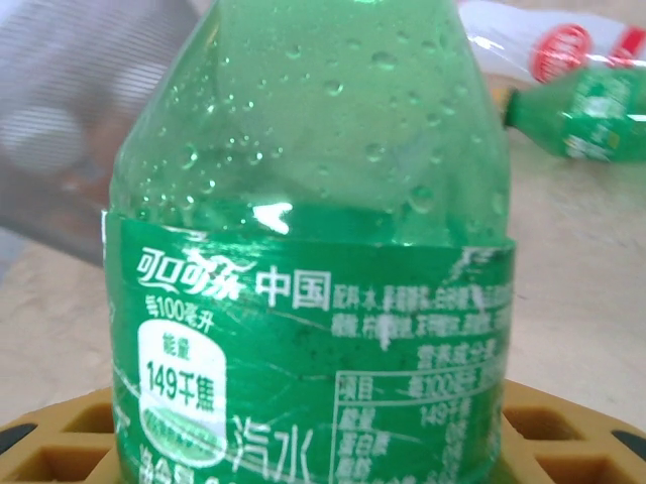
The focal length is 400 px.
**Which is nearer to us in this shot, the spot at <552, 402> or the spot at <32, 166>?**
spot at <552, 402>

**Which is nearer to us in this shot, the spot at <534, 210> or the spot at <57, 110>?**
spot at <57, 110>

**Which is nearer to us in this shot, the spot at <31, 53> or the spot at <568, 196>?**
spot at <31, 53>

**Say the depth of the spot at <625, 42>. (in centimeters)**
27.8

**Q: distance between the spot at <32, 166> and the spot at <552, 402>? (in centimeters)**
26.2

**Between the spot at <625, 42> and the spot at <57, 110>, how far is it? (in centimeters)**
36.7

**How much distance lies between the spot at <534, 210> and the spot at <31, 53>, point to point? (in centimeters)**
32.1

